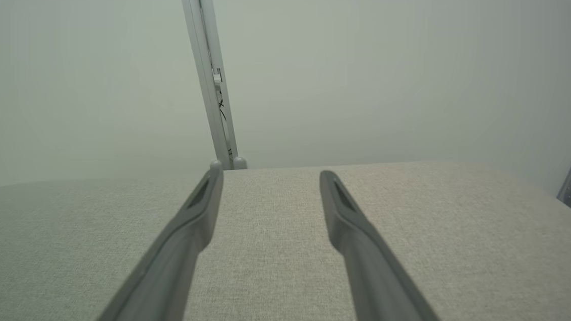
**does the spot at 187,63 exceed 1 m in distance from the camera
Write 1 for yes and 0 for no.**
0

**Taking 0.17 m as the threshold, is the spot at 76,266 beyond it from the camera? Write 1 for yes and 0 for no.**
1

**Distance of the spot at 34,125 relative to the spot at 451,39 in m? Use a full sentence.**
The estimated distance from the spot at 34,125 to the spot at 451,39 is 1.188 m.

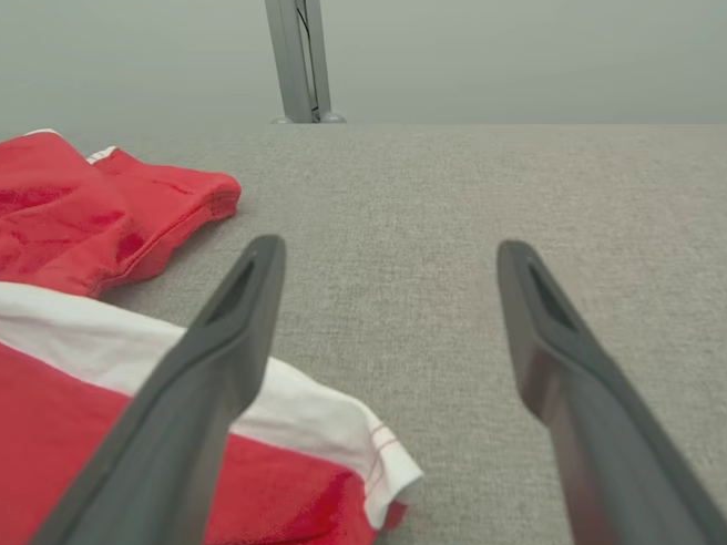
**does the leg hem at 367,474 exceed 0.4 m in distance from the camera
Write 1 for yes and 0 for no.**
0

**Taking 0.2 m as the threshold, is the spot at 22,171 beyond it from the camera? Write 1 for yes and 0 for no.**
1

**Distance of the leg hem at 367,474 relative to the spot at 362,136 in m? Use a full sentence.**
The estimated distance from the leg hem at 367,474 to the spot at 362,136 is 0.293 m.

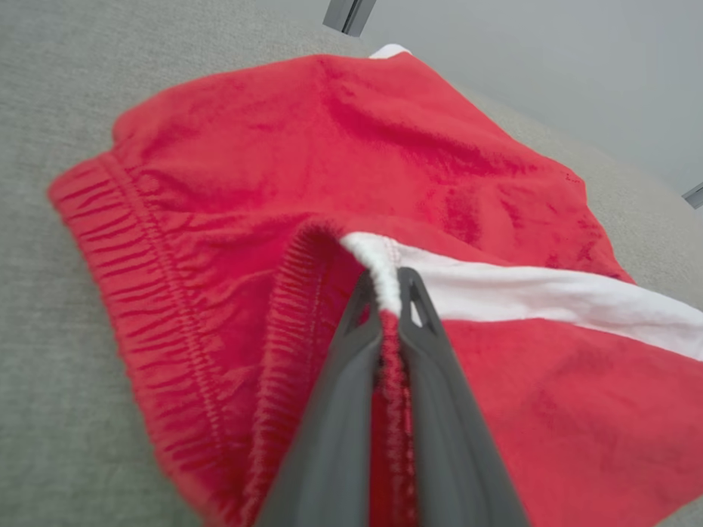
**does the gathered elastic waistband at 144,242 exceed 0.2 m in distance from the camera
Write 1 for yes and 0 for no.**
0

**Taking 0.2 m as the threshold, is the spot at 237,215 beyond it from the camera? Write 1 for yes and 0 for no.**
0

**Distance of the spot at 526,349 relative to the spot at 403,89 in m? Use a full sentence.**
The estimated distance from the spot at 526,349 to the spot at 403,89 is 0.141 m.

